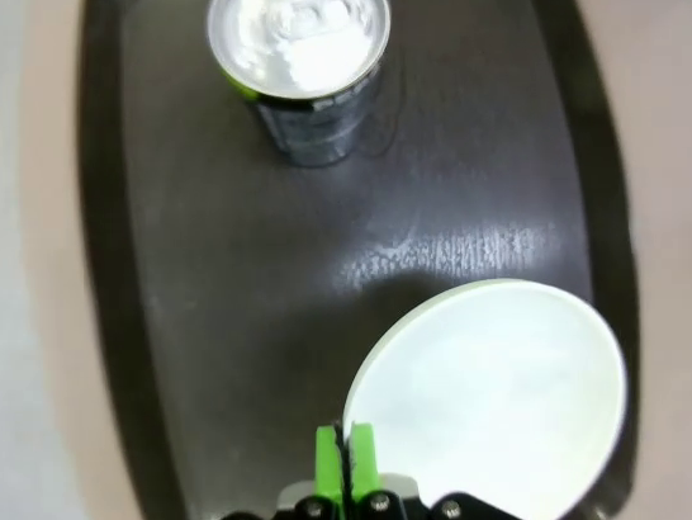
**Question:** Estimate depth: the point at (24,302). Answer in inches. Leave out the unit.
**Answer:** 8.1

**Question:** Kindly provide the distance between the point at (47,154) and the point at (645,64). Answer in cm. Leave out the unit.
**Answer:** 38.7

